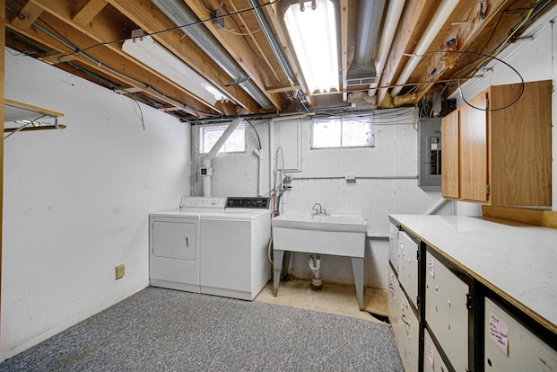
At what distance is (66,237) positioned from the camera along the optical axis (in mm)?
1980

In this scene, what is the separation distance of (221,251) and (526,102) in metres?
2.79

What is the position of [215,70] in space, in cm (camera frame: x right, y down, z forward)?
(-60, -110, 211)

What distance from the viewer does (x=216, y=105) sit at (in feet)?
9.79

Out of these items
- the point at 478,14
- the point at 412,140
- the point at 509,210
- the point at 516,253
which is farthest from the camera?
the point at 412,140

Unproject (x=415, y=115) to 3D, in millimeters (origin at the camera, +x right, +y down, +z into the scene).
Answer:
(1658, -849, 2619)

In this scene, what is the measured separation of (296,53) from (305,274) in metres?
2.59

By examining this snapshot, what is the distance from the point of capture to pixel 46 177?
185cm

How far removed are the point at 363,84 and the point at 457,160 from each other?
3.48 ft

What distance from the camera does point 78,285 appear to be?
2058 mm

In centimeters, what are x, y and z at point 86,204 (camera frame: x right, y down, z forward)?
(-184, 18, 213)

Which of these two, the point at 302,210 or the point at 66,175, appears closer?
the point at 66,175

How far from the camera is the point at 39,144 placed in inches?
70.8

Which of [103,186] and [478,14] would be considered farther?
[103,186]

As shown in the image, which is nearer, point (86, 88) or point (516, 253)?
point (516, 253)

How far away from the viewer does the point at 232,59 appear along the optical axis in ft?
6.32

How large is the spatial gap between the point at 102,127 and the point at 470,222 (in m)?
3.43

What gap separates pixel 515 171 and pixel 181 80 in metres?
2.61

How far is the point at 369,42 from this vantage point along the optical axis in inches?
62.3

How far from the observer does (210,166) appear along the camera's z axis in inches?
129

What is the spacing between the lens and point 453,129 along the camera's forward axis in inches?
72.8

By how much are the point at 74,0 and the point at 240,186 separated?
7.63 feet

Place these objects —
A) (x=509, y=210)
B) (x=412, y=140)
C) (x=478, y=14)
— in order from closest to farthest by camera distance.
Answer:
(x=478, y=14)
(x=509, y=210)
(x=412, y=140)
